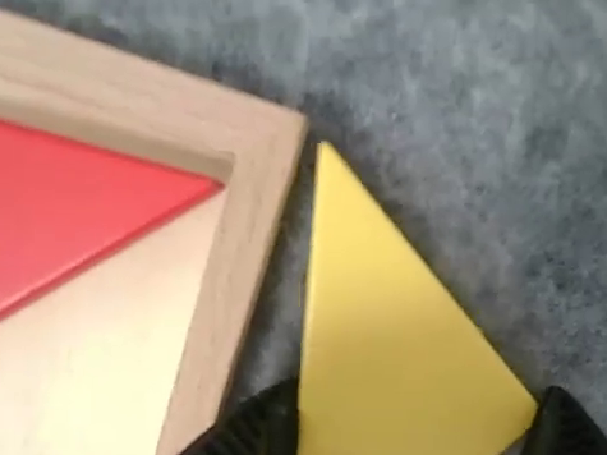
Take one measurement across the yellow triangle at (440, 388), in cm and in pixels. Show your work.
True size ≈ 4.5 cm
Edges: (301, 378), (530, 395)
Size in the image = sqrt((530 - 301)^2 + (395 - 378)^2) = 230 px
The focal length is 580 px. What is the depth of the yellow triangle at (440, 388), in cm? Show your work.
Distance from the camera = focal length * true size / size in the image = 580 * 4.5 / 230 = 11.3 cm
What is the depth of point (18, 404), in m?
0.12
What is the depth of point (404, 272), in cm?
10.7
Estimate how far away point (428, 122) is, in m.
0.11
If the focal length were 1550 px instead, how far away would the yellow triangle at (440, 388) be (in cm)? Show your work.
Distance from the camera = focal length * true size / size in the image = 1550 * 4.5 / 230 = 30.3 cm
